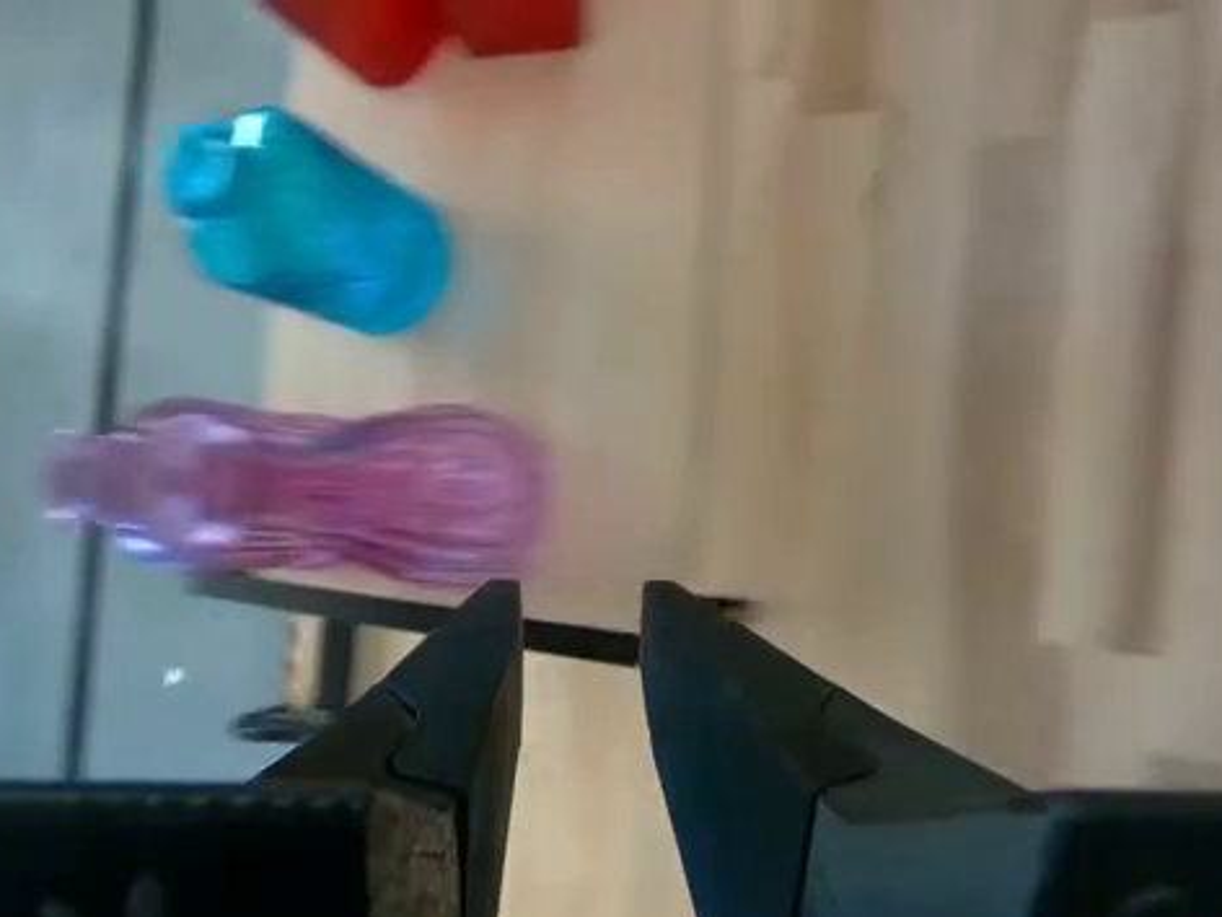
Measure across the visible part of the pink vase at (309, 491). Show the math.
Actual size ≈ 16.2 cm
Edges: (47, 484), (541, 498)
Apparent size = √((541 − 47)² + (498 − 484)²) = 494 px
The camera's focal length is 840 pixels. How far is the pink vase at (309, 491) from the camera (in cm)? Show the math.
Distance = focal length × actual size / apparent size = 840 × 16.2 / 494 = 27.5 cm
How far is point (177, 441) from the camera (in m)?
0.268
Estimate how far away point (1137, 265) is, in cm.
36.1
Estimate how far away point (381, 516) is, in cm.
26.5
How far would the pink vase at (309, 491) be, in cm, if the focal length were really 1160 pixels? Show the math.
Distance = focal length × actual size / apparent size = 1160 × 16.2 / 494 = 38.0 cm
